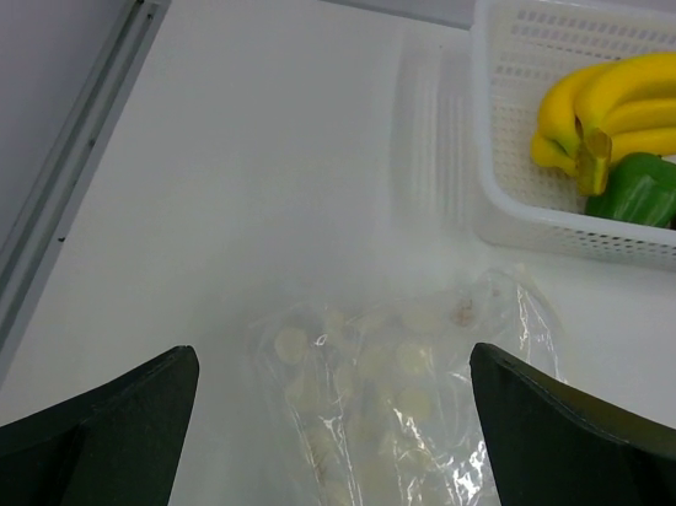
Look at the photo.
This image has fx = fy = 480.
### What's the horizontal offset of the green pepper-like toy at pixel x=649, y=189 from the tool tip in this view? [centimeters] No need to be exact.
27 to the right

### From where this photo was taken, how far away is the green pepper-like toy at pixel x=649, y=189? [centimeters] No need to be exact.
41

